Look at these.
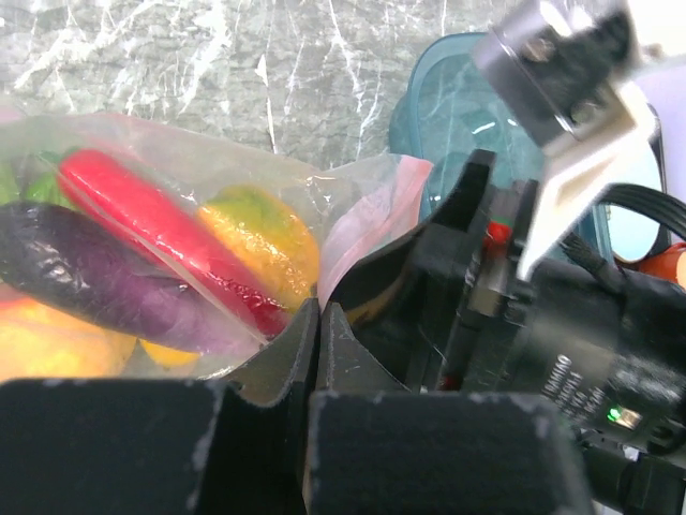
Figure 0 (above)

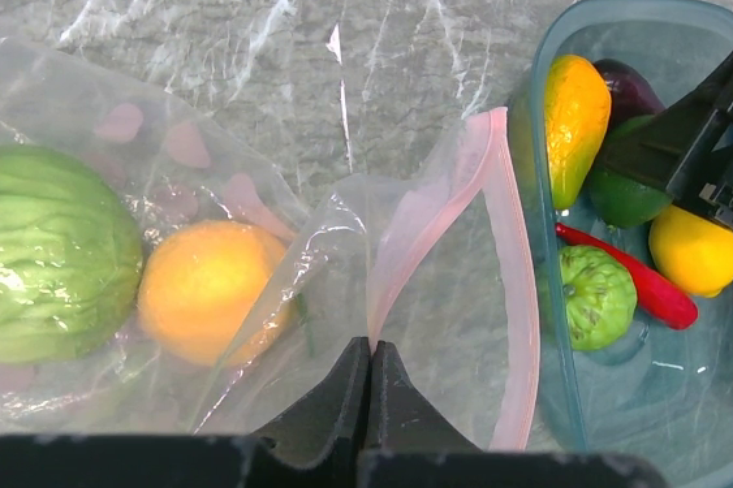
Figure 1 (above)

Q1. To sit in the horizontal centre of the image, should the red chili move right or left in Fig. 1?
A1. Left.

